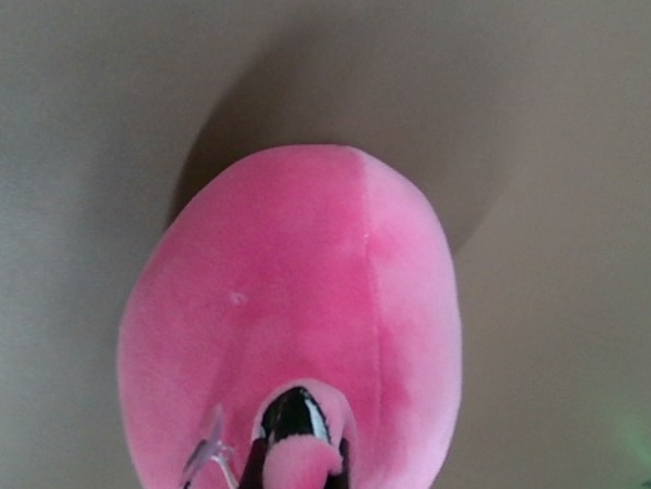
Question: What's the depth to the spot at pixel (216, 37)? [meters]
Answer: Its depth is about 0.244 m.

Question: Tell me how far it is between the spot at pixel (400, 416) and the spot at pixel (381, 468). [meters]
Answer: I'd say 0.017 m.

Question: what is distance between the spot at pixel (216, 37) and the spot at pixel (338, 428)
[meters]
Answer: Around 0.174 m.

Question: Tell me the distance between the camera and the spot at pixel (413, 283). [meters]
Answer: About 0.199 m from the camera.

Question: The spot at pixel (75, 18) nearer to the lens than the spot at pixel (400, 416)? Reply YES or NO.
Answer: NO.

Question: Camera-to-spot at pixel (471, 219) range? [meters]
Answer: The spot at pixel (471, 219) sits about 0.326 m away.

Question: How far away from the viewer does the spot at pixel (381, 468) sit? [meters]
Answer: Somewhere near 0.165 m.

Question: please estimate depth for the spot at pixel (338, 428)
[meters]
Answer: It's 0.144 m away.

